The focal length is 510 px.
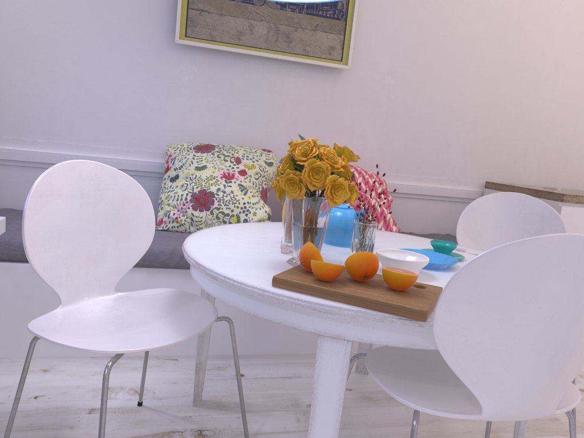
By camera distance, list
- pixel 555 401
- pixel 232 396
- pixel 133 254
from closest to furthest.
1. pixel 555 401
2. pixel 133 254
3. pixel 232 396

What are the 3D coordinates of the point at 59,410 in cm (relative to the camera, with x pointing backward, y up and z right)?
(-168, -63, -77)

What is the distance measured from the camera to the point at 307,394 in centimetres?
196

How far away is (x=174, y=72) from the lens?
268cm

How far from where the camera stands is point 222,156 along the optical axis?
253 centimetres

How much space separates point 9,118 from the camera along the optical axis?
2515 millimetres

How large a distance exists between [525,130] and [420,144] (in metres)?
0.77

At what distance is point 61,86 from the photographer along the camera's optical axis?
2.55 m

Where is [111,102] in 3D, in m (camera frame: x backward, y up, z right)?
(-2.62, 0.61, -0.94)

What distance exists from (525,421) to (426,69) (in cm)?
217

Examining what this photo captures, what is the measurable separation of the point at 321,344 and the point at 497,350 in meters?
0.36

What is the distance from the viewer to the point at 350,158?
1358 mm

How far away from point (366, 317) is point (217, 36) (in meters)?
2.05

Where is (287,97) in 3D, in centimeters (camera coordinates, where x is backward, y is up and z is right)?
(-286, 69, -3)

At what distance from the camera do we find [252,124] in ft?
9.31

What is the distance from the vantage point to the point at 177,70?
8.80 feet

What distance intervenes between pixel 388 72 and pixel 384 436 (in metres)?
2.06

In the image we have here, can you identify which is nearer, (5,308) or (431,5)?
(5,308)

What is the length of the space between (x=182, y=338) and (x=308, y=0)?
44.5 inches

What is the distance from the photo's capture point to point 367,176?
2.78 metres

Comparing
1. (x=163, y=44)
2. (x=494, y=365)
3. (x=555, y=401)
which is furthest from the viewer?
(x=163, y=44)

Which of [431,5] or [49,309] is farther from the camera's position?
[431,5]

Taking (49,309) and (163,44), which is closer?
(49,309)
